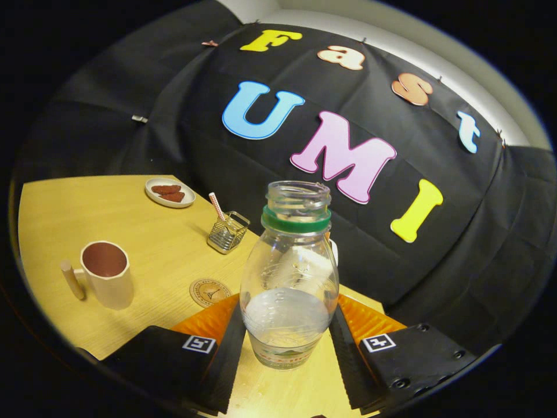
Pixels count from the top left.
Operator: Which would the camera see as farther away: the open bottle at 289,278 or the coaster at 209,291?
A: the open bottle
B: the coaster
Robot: B
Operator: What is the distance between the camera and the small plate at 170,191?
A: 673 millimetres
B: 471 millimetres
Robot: A
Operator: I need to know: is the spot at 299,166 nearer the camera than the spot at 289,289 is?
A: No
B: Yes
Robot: A
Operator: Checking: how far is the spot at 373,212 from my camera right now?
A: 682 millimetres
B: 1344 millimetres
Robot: A
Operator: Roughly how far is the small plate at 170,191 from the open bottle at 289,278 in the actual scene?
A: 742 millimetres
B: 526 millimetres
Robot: A
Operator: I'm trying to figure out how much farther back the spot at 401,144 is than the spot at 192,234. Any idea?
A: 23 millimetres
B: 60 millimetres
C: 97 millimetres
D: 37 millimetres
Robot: C
